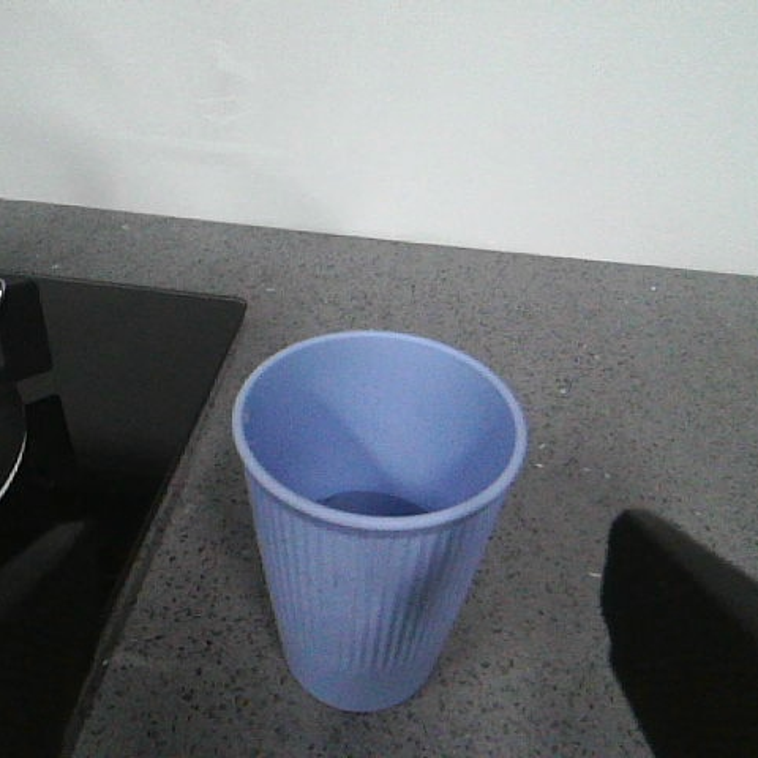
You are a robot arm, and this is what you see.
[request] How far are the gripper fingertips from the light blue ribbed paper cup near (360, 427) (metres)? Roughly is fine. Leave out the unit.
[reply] 0.15
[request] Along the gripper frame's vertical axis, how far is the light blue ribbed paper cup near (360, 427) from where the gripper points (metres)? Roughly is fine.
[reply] down: 0.04
